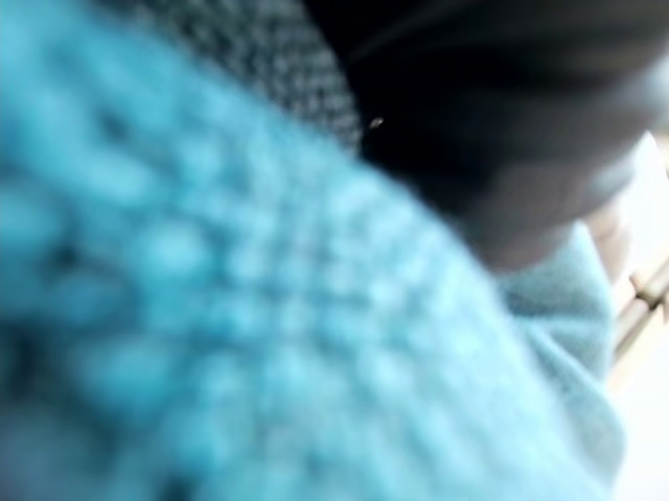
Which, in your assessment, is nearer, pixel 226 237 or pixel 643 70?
pixel 643 70

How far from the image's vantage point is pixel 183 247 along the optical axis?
0.06 metres

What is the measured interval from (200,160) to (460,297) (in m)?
0.07

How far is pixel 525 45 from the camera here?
0.04 m

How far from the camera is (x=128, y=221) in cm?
5.7

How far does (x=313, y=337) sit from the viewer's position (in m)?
0.05

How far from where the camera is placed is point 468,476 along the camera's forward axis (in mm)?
54

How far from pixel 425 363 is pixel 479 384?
12 millimetres

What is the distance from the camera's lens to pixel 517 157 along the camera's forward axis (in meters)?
0.05

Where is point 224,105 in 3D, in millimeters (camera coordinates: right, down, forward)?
(-26, -36, 72)

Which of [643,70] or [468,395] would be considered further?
[468,395]

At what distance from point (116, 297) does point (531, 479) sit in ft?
0.27

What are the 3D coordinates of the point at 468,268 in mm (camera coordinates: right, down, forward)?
(27, 0, 69)

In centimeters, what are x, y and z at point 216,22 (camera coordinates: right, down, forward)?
(-2.6, -5.3, 7.0)

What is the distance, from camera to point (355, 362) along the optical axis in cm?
6.0

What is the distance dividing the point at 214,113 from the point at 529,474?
0.10m

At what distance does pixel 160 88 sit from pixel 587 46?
7.0 cm

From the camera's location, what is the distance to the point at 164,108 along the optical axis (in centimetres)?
6.4

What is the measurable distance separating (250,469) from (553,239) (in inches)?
2.90

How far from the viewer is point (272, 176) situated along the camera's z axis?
7.4 centimetres
